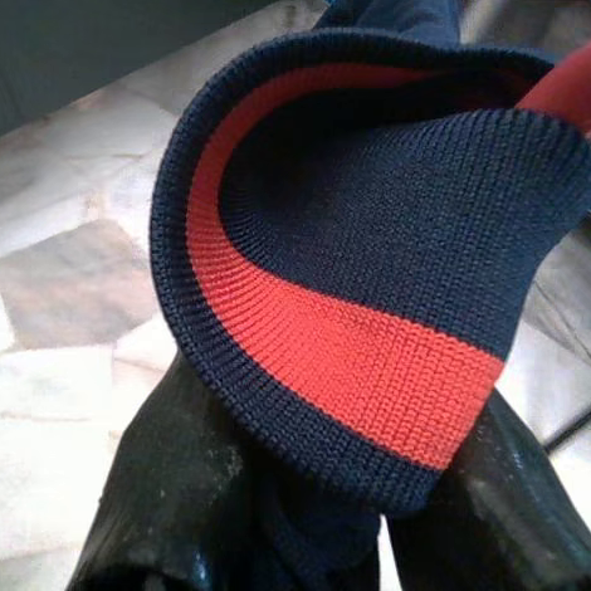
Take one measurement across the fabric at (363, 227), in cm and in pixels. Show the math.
True span ~ 4.5 cm
Edges: (177, 128), (519, 310)
Span in the image = sqrt((519 - 177)**2 + (310 - 128)**2) = 387 px
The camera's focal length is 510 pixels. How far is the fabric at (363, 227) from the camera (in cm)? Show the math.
Depth = focal length * true span / span in the image = 510 * 4.5 / 387 = 5.9 cm
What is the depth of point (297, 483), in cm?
6.4
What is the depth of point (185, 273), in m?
0.062
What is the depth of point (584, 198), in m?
0.060
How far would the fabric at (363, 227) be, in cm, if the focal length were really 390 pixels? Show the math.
Depth = focal length * true span / span in the image = 390 * 4.5 / 387 = 4.5 cm
